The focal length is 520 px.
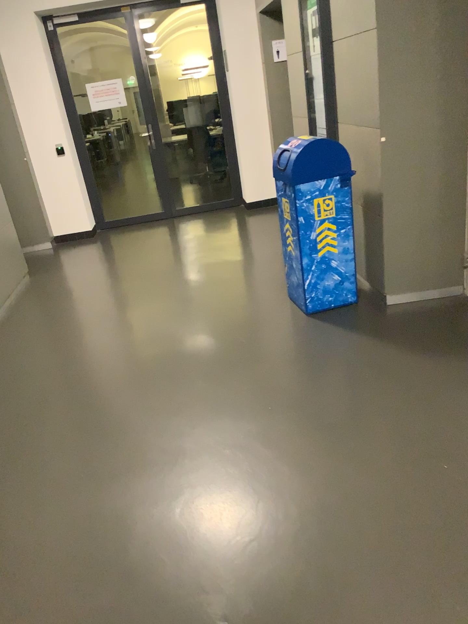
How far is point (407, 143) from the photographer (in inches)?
116

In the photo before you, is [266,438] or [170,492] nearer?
[170,492]

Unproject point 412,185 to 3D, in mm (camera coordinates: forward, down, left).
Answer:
(3035, -705, -1053)

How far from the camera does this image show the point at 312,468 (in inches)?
80.7

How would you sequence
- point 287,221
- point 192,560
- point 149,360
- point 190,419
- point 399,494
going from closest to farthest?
1. point 192,560
2. point 399,494
3. point 190,419
4. point 149,360
5. point 287,221

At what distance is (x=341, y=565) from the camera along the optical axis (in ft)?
5.33

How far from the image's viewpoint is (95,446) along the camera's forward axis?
2389 mm

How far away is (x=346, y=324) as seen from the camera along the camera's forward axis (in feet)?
10.5

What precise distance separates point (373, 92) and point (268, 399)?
1761 millimetres

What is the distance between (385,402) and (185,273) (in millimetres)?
2472

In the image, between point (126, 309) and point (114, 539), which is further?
point (126, 309)

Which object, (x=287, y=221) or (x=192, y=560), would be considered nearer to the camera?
(x=192, y=560)

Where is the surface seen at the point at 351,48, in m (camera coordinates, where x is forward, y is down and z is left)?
(3.00, -1.49, -0.69)

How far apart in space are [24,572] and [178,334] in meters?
1.78

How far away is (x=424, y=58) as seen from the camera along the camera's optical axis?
278cm

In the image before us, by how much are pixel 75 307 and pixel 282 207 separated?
1879mm

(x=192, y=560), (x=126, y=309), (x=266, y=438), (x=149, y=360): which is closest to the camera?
(x=192, y=560)

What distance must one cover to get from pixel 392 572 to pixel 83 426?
1583 mm

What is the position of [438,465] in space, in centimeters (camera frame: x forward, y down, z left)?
(196, 61, -78)

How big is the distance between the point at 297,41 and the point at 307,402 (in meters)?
3.16

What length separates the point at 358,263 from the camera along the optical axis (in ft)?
12.0

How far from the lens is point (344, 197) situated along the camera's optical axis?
321cm

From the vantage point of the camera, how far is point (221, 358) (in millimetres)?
2979
